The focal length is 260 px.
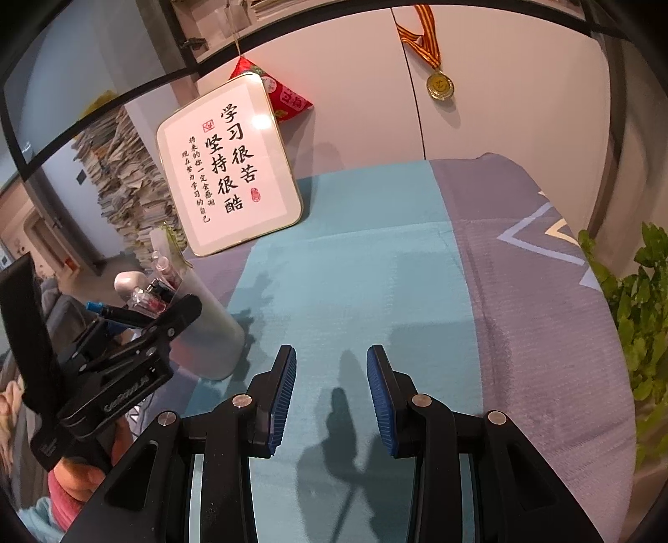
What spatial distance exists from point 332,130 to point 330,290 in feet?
1.517

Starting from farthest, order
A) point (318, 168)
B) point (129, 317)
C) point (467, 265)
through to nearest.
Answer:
point (318, 168) → point (467, 265) → point (129, 317)

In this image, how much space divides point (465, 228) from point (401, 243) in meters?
0.075

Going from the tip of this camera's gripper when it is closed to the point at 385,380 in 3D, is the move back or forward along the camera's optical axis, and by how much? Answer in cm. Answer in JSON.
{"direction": "back", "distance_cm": 4.0}

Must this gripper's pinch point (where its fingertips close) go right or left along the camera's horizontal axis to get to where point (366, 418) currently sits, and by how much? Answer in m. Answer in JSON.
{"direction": "right", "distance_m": 0.023}

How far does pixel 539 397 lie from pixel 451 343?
0.084 metres

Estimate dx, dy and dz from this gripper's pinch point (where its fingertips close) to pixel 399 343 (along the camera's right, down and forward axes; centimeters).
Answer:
(5.2, 0.9, 6.4)

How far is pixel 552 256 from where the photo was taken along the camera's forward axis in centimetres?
19.0

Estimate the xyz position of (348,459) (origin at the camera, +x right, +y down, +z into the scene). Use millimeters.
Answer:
(11, 116, 144)

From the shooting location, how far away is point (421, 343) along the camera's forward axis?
7.36 inches

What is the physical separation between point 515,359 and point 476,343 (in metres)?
0.036

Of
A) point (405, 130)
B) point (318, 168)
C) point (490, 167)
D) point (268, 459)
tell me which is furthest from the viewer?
point (318, 168)

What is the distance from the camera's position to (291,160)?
614 mm

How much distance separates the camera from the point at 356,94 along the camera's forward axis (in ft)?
1.462

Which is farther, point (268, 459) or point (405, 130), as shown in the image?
point (405, 130)

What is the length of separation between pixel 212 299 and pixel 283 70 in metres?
0.538

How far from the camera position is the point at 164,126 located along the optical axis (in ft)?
0.923

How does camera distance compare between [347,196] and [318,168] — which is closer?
[347,196]

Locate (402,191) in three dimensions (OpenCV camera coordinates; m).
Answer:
(0.097, -0.129, 0.329)

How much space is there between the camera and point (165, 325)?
0.139 meters

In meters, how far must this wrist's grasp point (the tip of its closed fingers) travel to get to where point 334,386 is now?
0.068

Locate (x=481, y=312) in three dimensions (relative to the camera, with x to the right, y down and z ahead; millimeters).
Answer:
(123, 23, 186)

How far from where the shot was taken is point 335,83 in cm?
43.4

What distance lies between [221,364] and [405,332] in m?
0.160

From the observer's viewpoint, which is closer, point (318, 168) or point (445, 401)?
point (445, 401)

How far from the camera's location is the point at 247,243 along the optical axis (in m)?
0.353

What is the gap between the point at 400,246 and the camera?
0.854 ft
